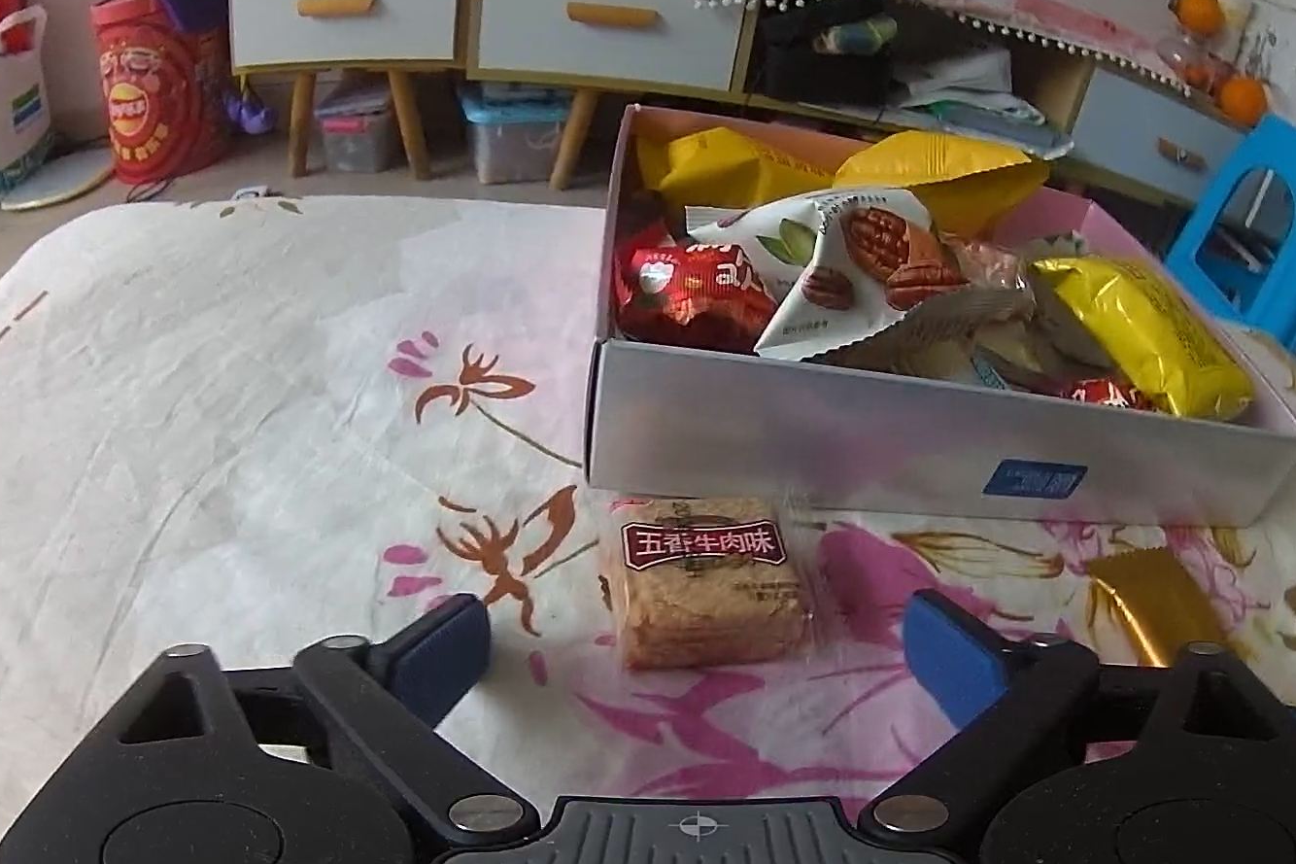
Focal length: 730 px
(1) Would the gold wrapped bar sit on the left once the photo is rotated through 180 degrees?
(A) no (B) yes
Solution: B
(2) Which way should the camera turn, right or left, for the silver cardboard box at pixel <896, 433> to still be visible after whatever is at the centre of the current view has left the frame?
(A) right (B) left
Solution: A
(3) Which way, left or right, should the gold wrapped bar be pushed, as seen from the camera, to bring it to the middle of the picture?
(A) left (B) right
Solution: A
(4) Which side of the frame, left or right, is free of the silver cardboard box at pixel <896, 433>?
(A) left (B) right
Solution: A
